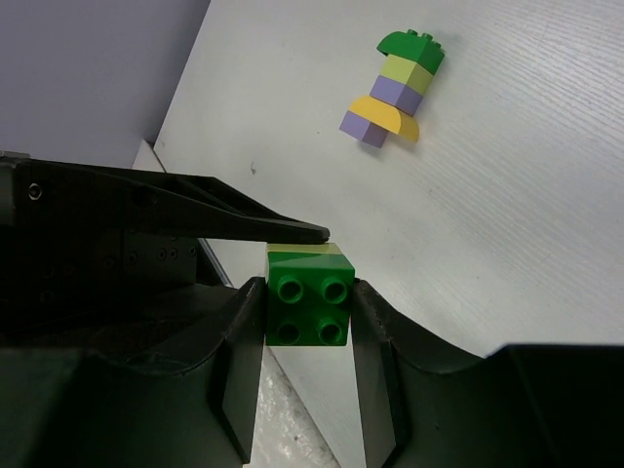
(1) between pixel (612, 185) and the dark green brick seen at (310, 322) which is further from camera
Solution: pixel (612, 185)
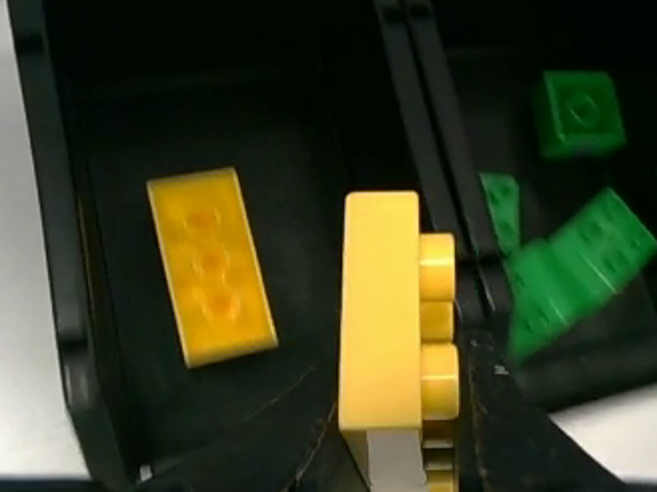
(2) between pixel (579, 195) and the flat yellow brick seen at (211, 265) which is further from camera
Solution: pixel (579, 195)
